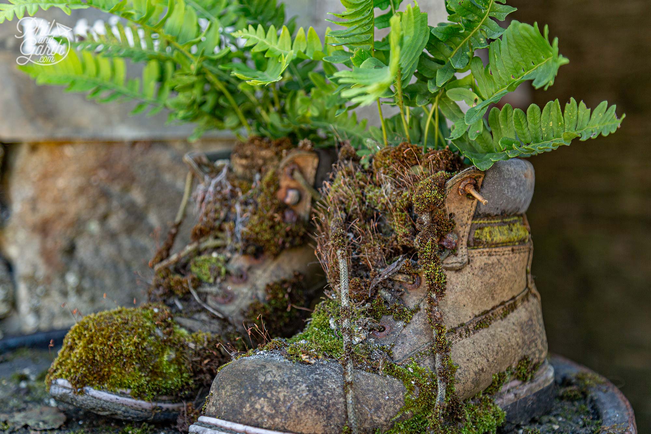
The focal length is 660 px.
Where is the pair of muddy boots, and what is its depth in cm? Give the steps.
Location: (373, 313)
Edge pixels: (53, 371), (530, 270)
Size in the image = √((530 - 53)² + (371 - 270)²) = 488 px
Actual size ≈ 34.5 cm
Distance from the camera = focal length × actual size / size in the image = 660 × 34.5 / 488 = 46.7 cm
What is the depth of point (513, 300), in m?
0.500
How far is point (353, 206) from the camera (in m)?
0.487
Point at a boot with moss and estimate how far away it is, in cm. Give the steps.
Location: (204, 288)
Edge pixels: (97, 411), (323, 153)
Size in the image = √((323 - 97)² + (411 - 153)²) = 343 px
Actual size ≈ 29.6 cm
Distance from the camera = focal length × actual size / size in the image = 660 × 29.6 / 343 = 57.0 cm
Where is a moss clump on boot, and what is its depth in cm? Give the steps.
Location: (132, 354)
Edge pixels: (58, 354), (220, 354)
Size in the image = 220 - 58 = 162 px
Actual size ≈ 12.0 cm
Distance from the camera = focal length × actual size / size in the image = 660 × 12.0 / 162 = 48.9 cm
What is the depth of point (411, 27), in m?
0.420
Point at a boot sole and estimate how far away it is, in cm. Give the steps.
Location: (114, 403)
Edge pixels: (49, 390), (177, 415)
Size in the image = √((177 - 49)² + (415 - 390)²) = 130 px
Actual size ≈ 9.4 cm
Distance from the camera = focal length × actual size / size in the image = 660 × 9.4 / 130 = 47.7 cm
